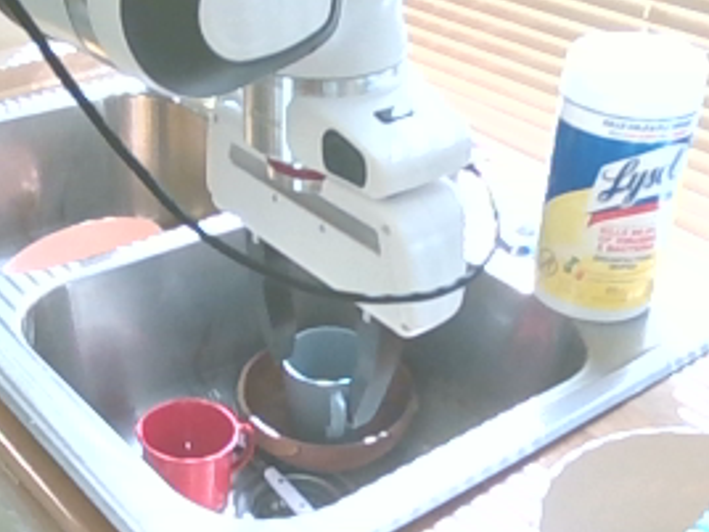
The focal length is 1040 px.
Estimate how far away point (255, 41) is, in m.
0.44
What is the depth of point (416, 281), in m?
0.52
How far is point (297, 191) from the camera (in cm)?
58.2
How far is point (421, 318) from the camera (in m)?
0.54
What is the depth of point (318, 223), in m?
0.57
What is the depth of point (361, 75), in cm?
51.1
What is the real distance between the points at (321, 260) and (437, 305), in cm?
7.9
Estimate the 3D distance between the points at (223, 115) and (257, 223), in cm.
6.6
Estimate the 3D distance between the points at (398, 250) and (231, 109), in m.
0.16
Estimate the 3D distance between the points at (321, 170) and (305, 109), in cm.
3.1
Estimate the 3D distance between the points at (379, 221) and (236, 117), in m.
0.14
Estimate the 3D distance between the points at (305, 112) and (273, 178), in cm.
9.1
